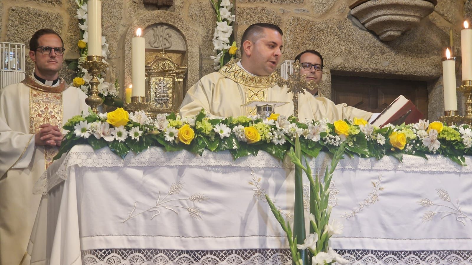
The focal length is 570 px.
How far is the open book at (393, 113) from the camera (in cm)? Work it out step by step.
Opposite edges: (380, 127), (410, 100)
Physical size: about 21.0 cm
Size in pixels = sqrt((410 - 380)^2 + (127 - 100)^2) = 40 px
Depth = focal length * physical size / size in pixels = 570 * 21.0 / 40 = 299.2 cm
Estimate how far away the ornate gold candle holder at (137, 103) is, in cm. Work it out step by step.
Opposite edges: (125, 104), (150, 103)
Physical size: about 11.9 cm
Size in pixels = sqrt((150 - 125)^2 + (104 - 103)^2) = 25 px
Depth = focal length * physical size / size in pixels = 570 * 11.9 / 25 = 271.3 cm
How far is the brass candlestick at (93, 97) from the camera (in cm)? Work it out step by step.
Opposite edges: (100, 56), (92, 110)
Physical size: about 27.0 cm
Size in pixels = sqrt((100 - 92)^2 + (110 - 56)^2) = 55 px
Depth = focal length * physical size / size in pixels = 570 * 27.0 / 55 = 279.8 cm
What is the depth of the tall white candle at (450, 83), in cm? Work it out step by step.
Opposite edges: (447, 48), (451, 111)
Physical size: about 37.3 cm
Size in pixels = sqrt((451 - 447)^2 + (111 - 48)^2) = 63 px
Depth = focal length * physical size / size in pixels = 570 * 37.3 / 63 = 337.5 cm
